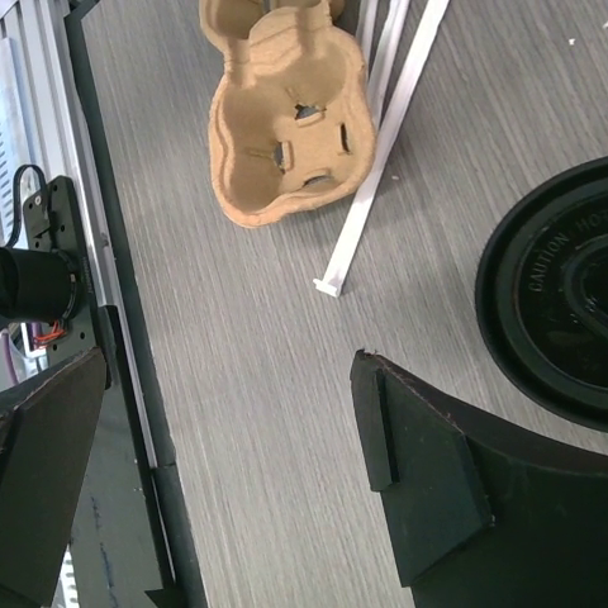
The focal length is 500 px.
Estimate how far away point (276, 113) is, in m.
0.32
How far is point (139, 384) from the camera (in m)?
0.41
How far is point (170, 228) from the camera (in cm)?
38.4
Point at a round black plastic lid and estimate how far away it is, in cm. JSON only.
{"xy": [557, 290], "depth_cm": 15.4}
